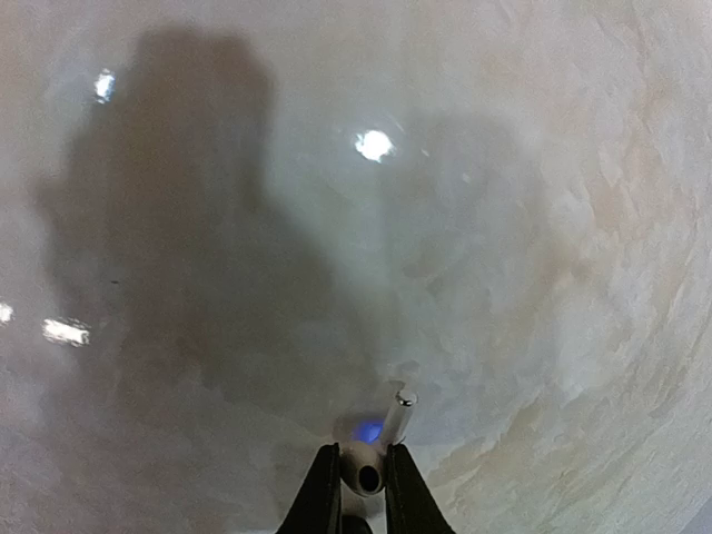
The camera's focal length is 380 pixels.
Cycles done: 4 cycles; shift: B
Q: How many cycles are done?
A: 4 cycles
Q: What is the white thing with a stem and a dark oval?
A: It looks like a white wireless earbud.
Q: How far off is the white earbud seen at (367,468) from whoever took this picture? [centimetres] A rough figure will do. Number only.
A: 8
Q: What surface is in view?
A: A glossy, marble-patterned surface
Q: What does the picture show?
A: A black gripper holds a white earbud over a shiny, marble-patterned surface with shadows and bright reflections.
